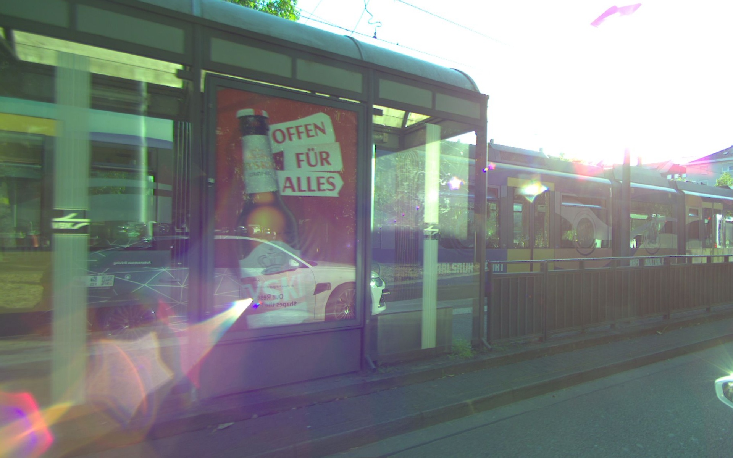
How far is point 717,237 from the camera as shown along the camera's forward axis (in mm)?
12853

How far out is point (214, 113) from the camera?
2682 mm

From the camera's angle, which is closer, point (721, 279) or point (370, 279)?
point (370, 279)

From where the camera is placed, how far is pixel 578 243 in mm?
9120

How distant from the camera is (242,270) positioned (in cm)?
277

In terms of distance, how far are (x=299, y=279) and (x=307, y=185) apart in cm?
72

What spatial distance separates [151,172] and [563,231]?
332 inches

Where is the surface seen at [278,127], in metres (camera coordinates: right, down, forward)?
(-0.70, -0.78, 2.93)

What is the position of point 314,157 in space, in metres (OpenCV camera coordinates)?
(-0.45, -0.58, 3.05)

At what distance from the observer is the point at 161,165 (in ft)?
16.1

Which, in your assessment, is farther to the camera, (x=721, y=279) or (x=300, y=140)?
(x=721, y=279)

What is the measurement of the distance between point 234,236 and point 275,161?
624 mm

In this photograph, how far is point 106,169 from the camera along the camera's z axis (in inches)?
93.6

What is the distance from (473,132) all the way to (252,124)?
7.39 ft

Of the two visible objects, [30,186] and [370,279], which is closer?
[370,279]

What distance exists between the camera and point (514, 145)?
842 centimetres

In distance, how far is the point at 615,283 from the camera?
5203mm

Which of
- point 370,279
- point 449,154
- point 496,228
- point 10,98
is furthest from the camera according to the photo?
point 496,228

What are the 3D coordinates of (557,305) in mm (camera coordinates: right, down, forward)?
(2273, 856, 4539)

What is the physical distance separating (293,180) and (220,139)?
1.98 ft

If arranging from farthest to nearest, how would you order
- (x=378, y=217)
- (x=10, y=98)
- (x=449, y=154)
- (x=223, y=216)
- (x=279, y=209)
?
(x=449, y=154) → (x=378, y=217) → (x=10, y=98) → (x=279, y=209) → (x=223, y=216)

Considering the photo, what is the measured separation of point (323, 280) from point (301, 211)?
1.88 ft

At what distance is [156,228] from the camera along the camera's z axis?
15.9 feet
